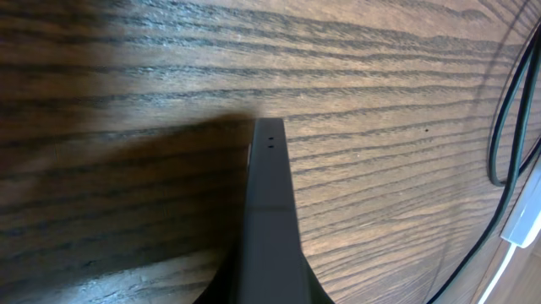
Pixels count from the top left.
How far is the point at (425, 67) from me, looking through this camera (inches)? Approximately 5.2 in
Next, the distance between the point at (237, 167) and the point at (60, 153). [inches] Approximately 1.9 in
Tell me the distance from the camera to the point at (402, 171). [inches] Approximately 6.0 in
depth check: the point at (60, 153) vs the point at (237, 167), which is farther The point at (237, 167)
How far does the point at (199, 168) lie from the point of view of this shot (inches)? Approximately 3.3 in
What distance is the point at (43, 290) from the camera at (inches)? Approximately 2.8 in
